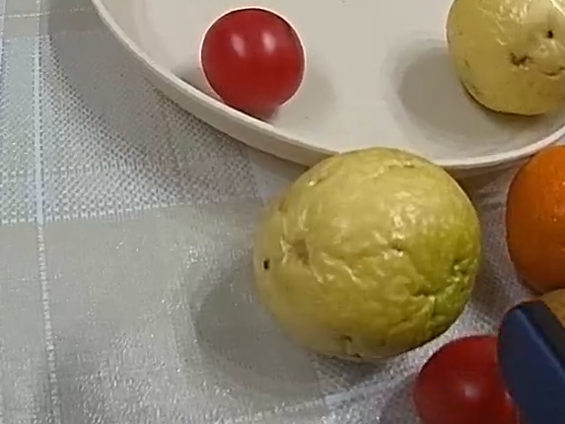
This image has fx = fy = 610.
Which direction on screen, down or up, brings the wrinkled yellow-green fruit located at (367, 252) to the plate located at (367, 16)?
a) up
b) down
a)
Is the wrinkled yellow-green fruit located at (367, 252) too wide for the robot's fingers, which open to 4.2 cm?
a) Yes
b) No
a)
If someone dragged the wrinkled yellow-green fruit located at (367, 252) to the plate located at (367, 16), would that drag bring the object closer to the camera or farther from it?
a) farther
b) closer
a)
